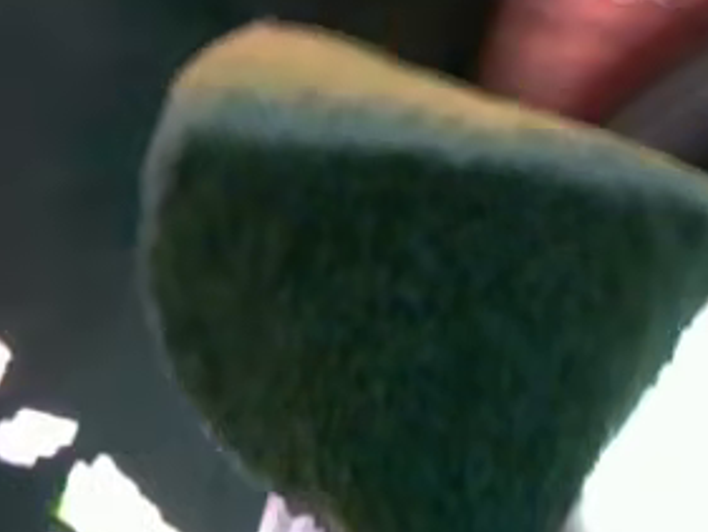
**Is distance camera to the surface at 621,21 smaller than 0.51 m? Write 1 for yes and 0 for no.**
1

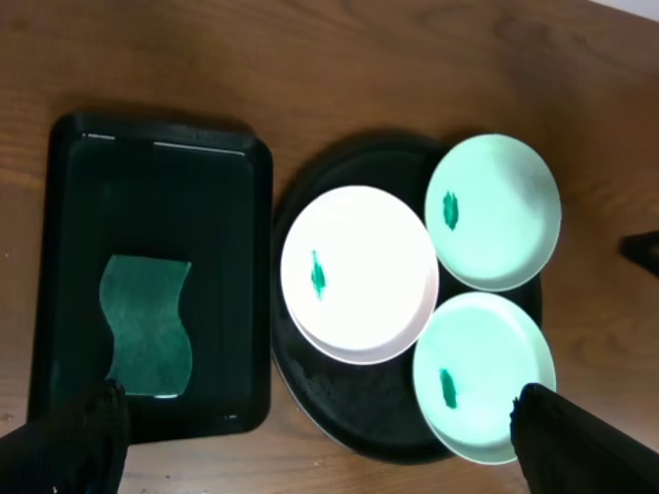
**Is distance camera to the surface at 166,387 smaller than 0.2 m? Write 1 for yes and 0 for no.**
0

